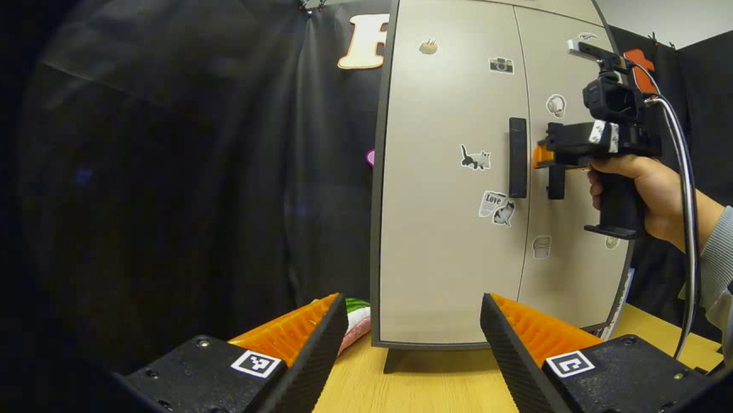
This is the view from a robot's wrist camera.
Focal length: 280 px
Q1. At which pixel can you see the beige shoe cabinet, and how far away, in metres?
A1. (449, 125), 0.406 m

